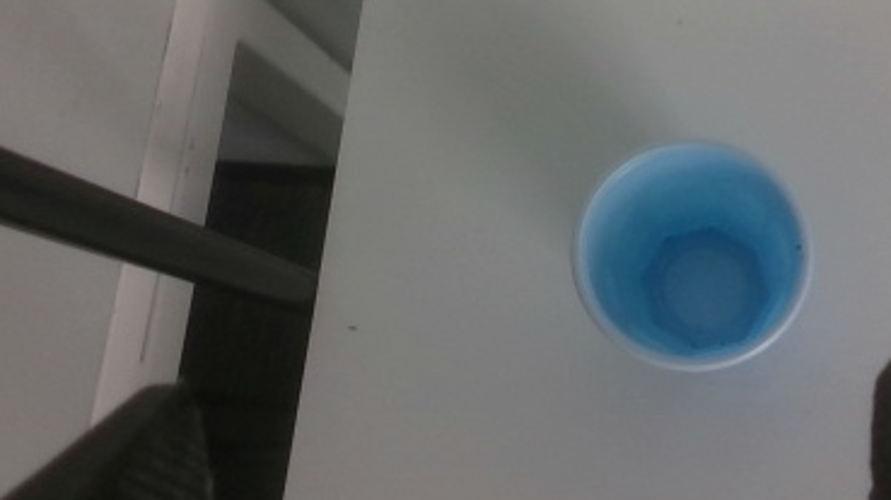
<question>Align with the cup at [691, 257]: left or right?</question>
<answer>The cup at [691, 257] lies to the gripper's right.</answer>
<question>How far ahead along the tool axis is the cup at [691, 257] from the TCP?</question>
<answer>The approach depth from the fingertips to the cup at [691, 257] is about 0.258 metres.</answer>
